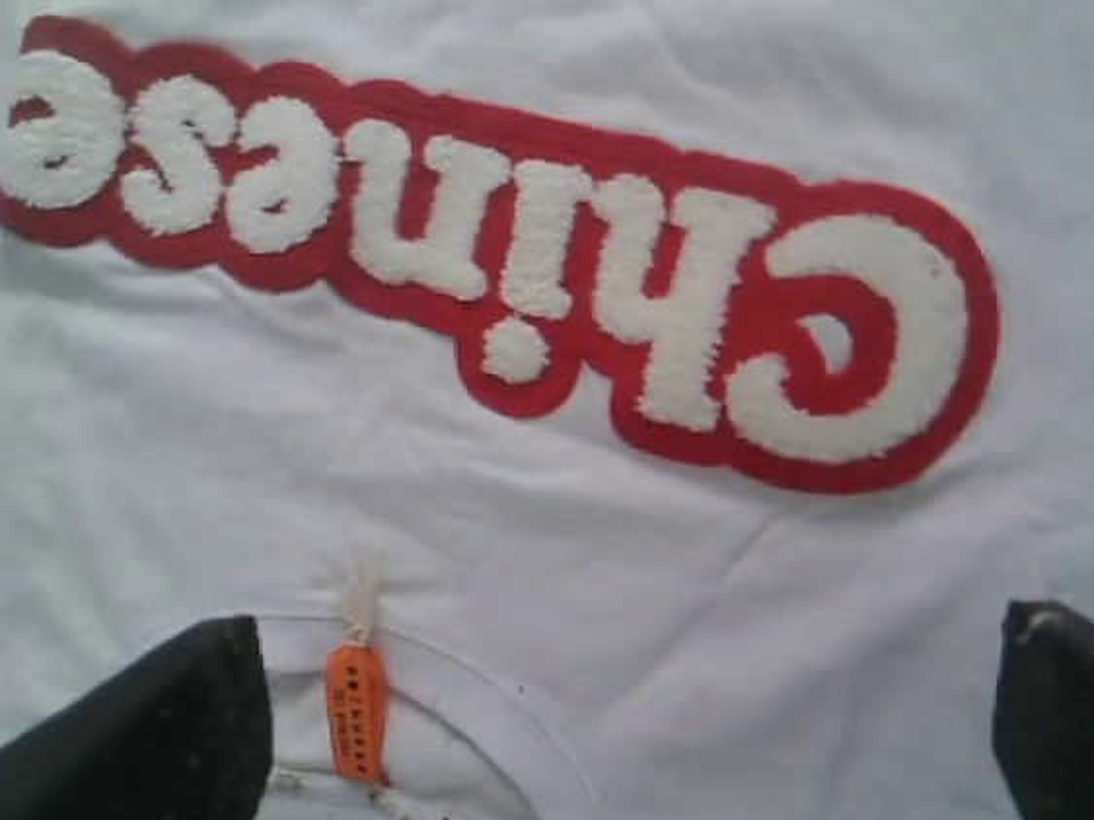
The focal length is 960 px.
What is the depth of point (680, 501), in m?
0.281
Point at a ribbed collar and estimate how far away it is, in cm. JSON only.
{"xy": [499, 721], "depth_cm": 30.1}
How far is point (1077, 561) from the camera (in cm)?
26.5
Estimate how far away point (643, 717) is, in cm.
29.3
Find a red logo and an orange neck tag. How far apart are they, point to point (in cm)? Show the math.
Red logo: pixel (526, 246), depth ≈ 27.7 cm
Orange neck tag: pixel (355, 713), depth ≈ 29.7 cm
Gap across the image ≈ 15.1 cm
Depth gap = 29.7 − 27.7 = 2.0 cm
Distance = √(gap across the image² + depth gap²) = √(15.1² + 2.0²) = 15.2 cm
